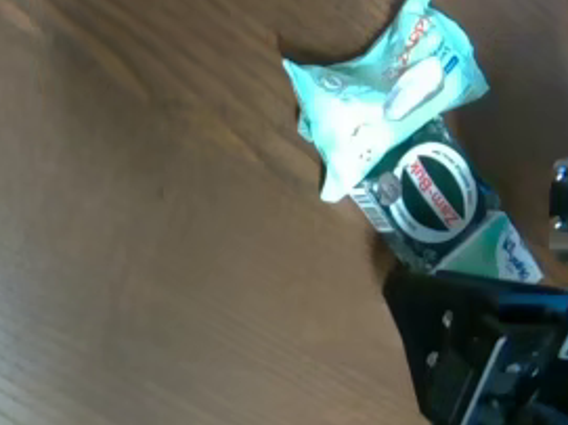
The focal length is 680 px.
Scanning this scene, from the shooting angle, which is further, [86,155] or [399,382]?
[399,382]

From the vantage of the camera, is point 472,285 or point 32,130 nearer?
point 472,285

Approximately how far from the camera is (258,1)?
1.242 ft

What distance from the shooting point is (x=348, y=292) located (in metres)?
0.402

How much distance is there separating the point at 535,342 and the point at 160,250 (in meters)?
0.182

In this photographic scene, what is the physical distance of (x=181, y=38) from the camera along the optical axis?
0.361m

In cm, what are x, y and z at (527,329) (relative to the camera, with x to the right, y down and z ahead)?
(8.9, 4.4, 27.2)

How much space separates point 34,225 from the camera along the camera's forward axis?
332 millimetres

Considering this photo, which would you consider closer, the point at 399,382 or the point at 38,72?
the point at 38,72

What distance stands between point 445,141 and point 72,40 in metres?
0.211

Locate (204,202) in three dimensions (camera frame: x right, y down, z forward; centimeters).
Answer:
(-4.4, -0.6, 36.7)

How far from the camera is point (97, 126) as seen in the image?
0.344 metres

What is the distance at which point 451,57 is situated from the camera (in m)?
0.383

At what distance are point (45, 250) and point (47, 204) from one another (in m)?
0.024

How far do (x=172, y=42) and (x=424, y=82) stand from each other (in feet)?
0.445

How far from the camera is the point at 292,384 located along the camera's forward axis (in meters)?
0.389

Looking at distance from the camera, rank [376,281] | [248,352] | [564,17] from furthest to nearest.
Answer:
1. [564,17]
2. [376,281]
3. [248,352]

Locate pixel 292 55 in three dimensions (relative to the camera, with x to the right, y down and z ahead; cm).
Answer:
(0.3, -8.8, 38.7)

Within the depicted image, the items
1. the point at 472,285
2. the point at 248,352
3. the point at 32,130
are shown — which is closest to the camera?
the point at 472,285

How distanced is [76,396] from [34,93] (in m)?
0.158

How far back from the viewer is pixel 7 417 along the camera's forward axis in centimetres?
32.7

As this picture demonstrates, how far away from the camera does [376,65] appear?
0.383 meters

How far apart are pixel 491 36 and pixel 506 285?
0.613ft
